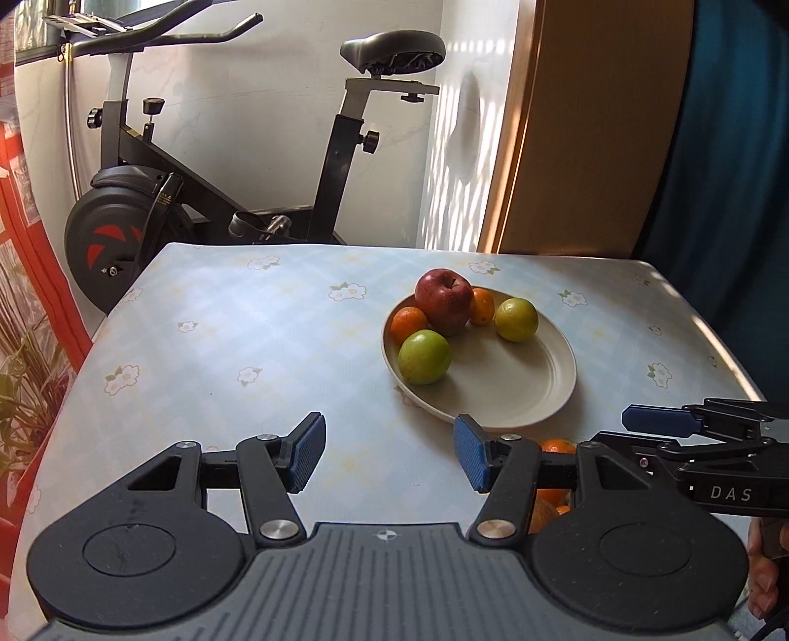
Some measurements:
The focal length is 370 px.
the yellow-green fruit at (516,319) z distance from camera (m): 0.360
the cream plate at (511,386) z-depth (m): 0.337
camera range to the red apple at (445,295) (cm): 34.7
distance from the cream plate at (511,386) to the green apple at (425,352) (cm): 9.7
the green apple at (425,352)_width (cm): 4.8
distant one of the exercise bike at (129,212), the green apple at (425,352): exercise bike
